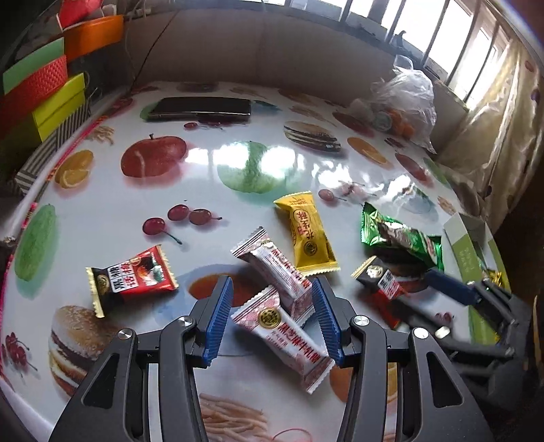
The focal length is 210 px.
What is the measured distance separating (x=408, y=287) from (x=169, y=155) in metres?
0.291

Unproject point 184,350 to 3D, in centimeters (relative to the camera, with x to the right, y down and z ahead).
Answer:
(-3.1, 4.3, 6.1)

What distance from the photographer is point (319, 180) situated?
9.04 inches

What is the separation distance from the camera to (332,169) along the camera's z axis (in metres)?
0.250

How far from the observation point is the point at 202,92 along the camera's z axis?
1.073 feet

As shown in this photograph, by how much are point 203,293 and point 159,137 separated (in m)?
0.208

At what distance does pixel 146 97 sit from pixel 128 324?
0.391 m

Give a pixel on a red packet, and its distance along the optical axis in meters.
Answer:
[131,277], 0.116 meters

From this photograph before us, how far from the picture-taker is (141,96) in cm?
29.4

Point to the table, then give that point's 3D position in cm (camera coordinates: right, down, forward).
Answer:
(102,207), at (-16.1, -2.1, 15.2)

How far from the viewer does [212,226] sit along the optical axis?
0.168 metres

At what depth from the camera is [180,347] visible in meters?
0.061

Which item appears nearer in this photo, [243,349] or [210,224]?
[243,349]

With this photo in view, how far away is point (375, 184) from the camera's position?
256 mm

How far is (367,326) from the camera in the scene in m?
0.071

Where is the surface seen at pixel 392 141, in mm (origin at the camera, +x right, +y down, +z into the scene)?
(269, -194, 381)

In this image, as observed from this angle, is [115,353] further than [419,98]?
No

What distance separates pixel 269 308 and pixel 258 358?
0.120 ft

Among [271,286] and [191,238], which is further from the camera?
[191,238]

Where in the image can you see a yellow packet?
[306, 234]
